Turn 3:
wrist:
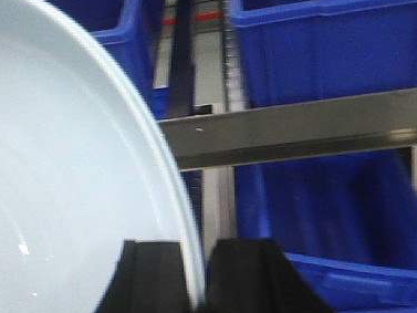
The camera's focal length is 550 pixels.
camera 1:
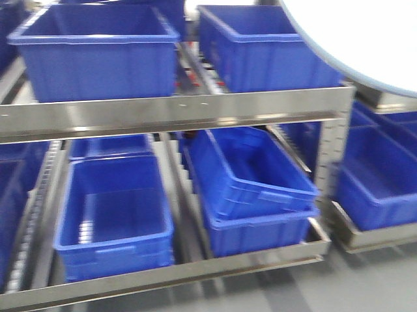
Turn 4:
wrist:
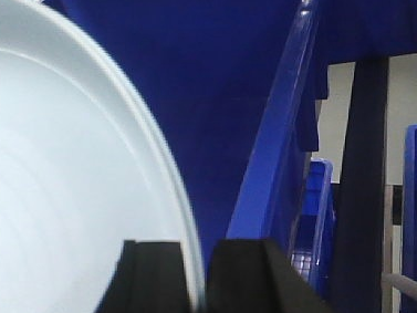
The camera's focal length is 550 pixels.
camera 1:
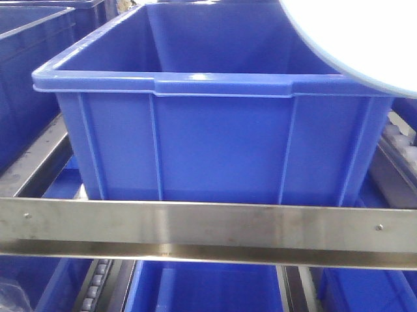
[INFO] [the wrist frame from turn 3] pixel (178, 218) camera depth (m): 0.12
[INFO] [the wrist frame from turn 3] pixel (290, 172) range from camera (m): 1.47
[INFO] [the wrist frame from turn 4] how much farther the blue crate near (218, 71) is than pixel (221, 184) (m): 0.11
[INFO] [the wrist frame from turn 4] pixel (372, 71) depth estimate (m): 0.66
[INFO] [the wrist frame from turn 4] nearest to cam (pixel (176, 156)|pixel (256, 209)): pixel (256, 209)
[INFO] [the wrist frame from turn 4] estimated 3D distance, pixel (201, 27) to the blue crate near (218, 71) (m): 0.06
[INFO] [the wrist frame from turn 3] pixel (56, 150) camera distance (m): 0.15
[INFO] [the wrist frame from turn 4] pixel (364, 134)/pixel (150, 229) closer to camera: pixel (150, 229)
